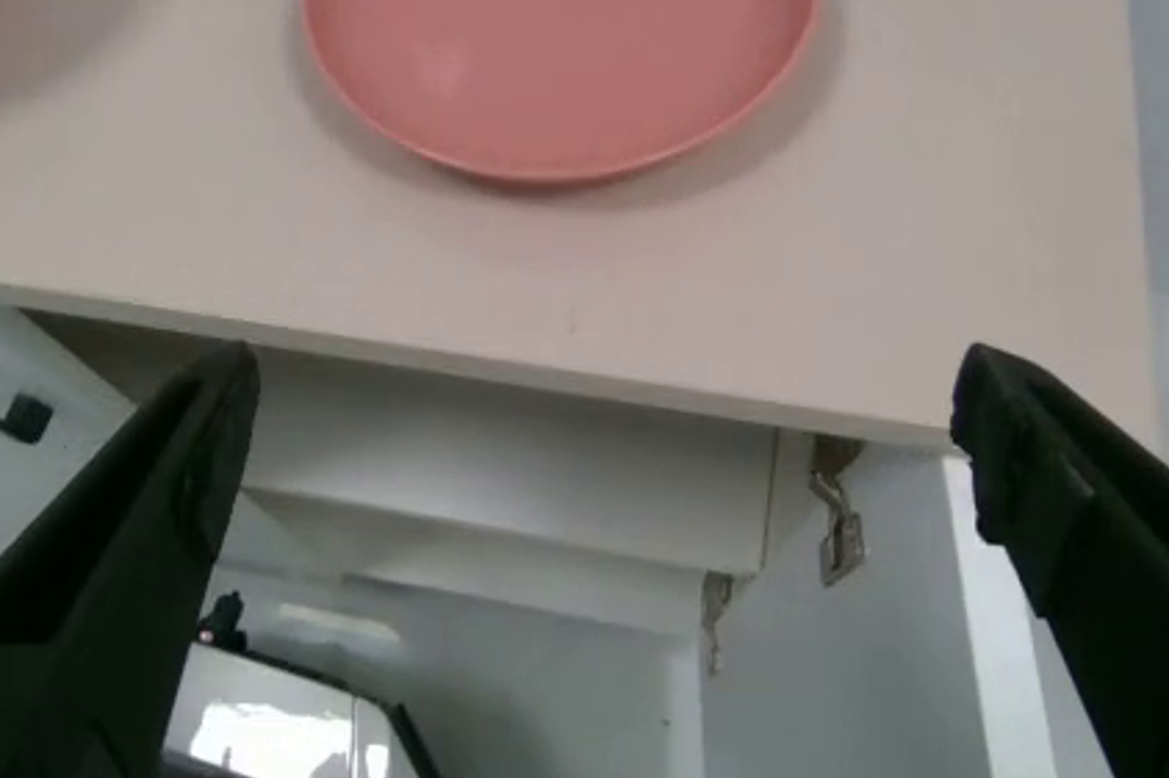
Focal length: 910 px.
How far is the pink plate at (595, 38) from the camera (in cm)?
29.2
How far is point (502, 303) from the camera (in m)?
0.271
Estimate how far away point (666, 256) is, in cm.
27.3
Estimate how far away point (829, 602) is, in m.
0.393
